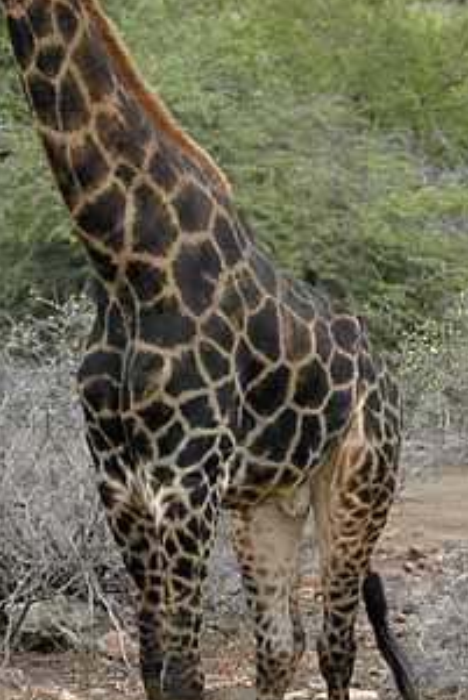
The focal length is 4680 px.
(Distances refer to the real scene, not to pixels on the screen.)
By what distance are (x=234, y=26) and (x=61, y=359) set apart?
1818 centimetres

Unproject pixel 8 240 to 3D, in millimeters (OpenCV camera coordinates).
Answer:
(-1585, -768, 32846)

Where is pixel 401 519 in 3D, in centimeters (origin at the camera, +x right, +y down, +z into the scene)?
(98, 100, 2747)

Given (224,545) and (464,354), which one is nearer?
(224,545)

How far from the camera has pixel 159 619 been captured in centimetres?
1367

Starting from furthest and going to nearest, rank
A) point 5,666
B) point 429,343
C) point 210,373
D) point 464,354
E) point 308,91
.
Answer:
point 308,91, point 429,343, point 464,354, point 5,666, point 210,373

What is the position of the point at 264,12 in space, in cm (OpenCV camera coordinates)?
(31, -347, 4808)

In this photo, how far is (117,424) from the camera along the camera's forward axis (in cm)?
1332

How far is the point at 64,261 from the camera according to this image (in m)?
33.0

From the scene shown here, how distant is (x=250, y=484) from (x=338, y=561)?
2.33 ft

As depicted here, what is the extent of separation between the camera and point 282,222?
34565mm

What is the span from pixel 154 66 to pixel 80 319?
12.5 meters

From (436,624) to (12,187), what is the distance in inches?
563

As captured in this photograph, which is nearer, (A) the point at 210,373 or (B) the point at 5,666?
(A) the point at 210,373

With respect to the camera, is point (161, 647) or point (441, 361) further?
point (441, 361)

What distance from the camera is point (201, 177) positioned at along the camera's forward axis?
1388 centimetres

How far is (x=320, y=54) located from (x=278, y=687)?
32.5 meters

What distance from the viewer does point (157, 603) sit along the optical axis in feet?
44.8

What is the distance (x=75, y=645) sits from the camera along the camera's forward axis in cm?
1975

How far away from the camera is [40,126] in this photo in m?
13.4

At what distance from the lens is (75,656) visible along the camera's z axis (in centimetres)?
1976

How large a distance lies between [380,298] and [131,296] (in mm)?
21504

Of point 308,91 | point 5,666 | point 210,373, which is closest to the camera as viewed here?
point 210,373
